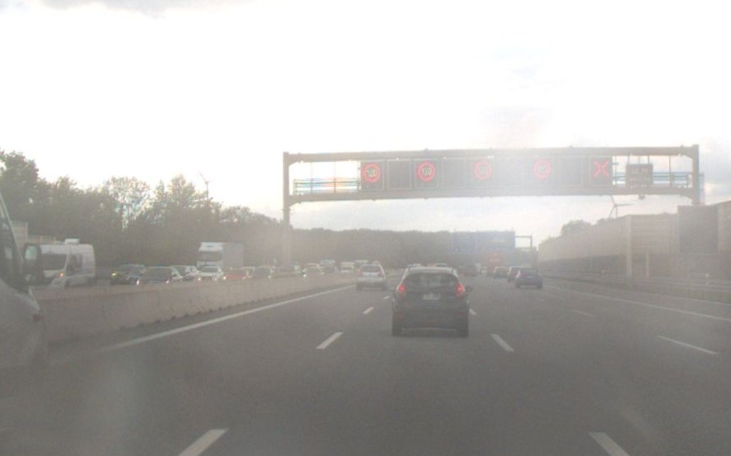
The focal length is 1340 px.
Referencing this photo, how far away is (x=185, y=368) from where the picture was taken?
1982 centimetres

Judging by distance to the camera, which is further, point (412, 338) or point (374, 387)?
point (412, 338)

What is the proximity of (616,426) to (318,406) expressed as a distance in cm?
337

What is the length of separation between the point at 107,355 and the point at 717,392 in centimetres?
1075

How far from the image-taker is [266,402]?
49.5 feet

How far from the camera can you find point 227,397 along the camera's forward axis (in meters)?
15.6

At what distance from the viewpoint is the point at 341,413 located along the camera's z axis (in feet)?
46.3

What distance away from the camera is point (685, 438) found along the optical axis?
11868 millimetres

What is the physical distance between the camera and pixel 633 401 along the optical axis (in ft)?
50.2

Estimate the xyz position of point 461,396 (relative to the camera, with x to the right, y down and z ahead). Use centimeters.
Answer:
(113, 190, 1574)

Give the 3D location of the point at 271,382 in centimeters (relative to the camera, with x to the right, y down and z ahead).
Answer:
(-123, 194, 1767)

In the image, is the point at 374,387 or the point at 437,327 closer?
the point at 374,387

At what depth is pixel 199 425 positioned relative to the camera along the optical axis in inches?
505

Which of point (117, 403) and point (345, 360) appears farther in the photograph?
point (345, 360)

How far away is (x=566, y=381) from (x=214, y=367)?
5.31 meters

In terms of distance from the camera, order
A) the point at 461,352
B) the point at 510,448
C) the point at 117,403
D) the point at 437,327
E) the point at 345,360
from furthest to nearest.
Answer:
the point at 437,327 → the point at 461,352 → the point at 345,360 → the point at 117,403 → the point at 510,448

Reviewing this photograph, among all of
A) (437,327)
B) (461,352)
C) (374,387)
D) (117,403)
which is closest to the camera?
(117,403)

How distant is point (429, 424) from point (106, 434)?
3.06m

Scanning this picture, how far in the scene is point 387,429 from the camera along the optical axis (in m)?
12.6

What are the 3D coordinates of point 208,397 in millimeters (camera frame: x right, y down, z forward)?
(-1819, 1884, 15643)

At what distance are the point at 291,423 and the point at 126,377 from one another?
226 inches

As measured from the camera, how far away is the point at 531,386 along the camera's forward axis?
17.3 metres

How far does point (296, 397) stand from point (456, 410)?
2357 millimetres
